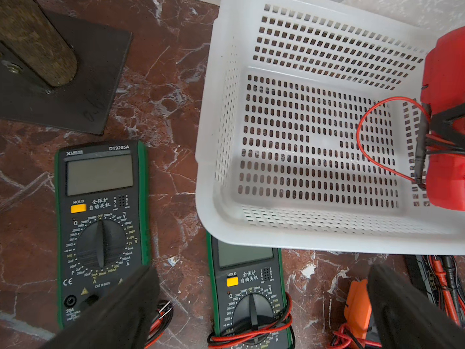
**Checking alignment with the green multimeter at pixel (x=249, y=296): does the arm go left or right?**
From what I can see, left.

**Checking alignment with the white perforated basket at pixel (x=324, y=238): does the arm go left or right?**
From what I can see, right.

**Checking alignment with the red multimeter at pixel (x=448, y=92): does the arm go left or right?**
From what I can see, right.

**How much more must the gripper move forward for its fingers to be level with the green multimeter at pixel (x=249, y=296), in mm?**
Looks like 84 millimeters.

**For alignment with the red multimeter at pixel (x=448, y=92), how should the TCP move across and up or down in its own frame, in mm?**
To line the gripper up with the red multimeter at pixel (x=448, y=92) in its own frame, it should move 195 millimeters right and 36 millimeters up.

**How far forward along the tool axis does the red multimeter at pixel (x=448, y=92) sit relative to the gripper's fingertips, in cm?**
16.8 centimeters along the approach axis.

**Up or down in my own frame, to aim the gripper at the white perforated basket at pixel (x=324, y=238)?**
Move down.

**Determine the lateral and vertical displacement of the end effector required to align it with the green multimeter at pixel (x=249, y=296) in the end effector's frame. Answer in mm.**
The gripper should go 14 millimeters left and 151 millimeters down.

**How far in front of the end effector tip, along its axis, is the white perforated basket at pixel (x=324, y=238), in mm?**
Around 82 millimeters to go.

